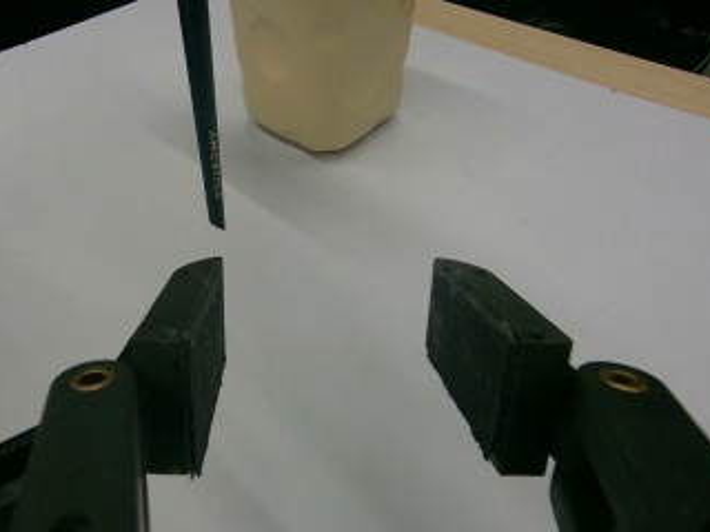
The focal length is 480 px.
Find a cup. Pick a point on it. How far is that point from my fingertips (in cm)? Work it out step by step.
Where the fingertips would meet: pixel (325, 293), depth ≈ 11.2 cm
Cup: pixel (322, 67), depth ≈ 24.1 cm
Forward = object depth - fingertip depth = 24.1 - 11.2 = 12.9 cm
Right of the fingertips ≈ 0.9 cm
Down from the fingertips ≈ -10.6 cm
Straight-line distance = √(forward² + right² + down²) = √(12.9² + 0.9² + (-10.6)²) = 16.7 cm
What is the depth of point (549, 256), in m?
0.23
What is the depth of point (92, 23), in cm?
44.9
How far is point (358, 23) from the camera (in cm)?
23.7
